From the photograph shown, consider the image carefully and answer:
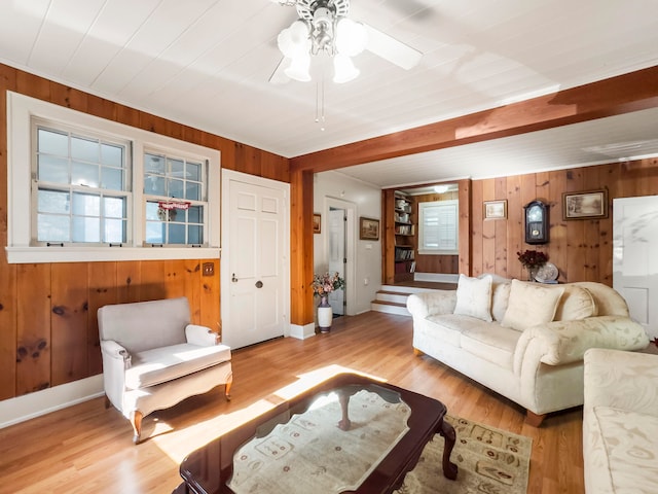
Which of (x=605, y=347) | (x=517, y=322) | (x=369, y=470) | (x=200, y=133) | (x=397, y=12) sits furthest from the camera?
(x=200, y=133)

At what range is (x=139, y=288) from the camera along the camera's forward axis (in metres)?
2.79

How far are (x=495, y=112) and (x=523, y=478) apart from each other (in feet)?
8.58

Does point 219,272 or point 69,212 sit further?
point 219,272

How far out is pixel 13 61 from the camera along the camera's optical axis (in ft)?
7.01

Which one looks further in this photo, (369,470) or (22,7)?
(22,7)

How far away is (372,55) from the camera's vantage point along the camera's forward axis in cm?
201

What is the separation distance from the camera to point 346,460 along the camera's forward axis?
4.71ft

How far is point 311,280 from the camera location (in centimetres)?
438

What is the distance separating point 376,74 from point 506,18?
2.70 ft

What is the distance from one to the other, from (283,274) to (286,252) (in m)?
0.30

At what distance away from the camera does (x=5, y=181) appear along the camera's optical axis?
2.15 meters

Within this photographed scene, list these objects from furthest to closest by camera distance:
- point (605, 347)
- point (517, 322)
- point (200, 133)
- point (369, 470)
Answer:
point (200, 133) > point (517, 322) > point (605, 347) > point (369, 470)

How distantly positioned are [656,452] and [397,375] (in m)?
1.97

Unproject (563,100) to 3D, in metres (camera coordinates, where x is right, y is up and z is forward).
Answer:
(1.78, 1.11, 2.36)

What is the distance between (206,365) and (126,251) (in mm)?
1252

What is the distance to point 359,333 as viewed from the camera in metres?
4.39

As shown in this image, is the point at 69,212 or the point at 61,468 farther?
the point at 69,212

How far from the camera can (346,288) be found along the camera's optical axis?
18.2 ft

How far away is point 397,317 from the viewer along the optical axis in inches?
213

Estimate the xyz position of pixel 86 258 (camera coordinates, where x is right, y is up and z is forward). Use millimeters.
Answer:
(-1935, -94, 2490)

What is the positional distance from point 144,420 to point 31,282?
1.29m

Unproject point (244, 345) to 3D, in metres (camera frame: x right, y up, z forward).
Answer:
(-1.02, -1.18, 3.74)
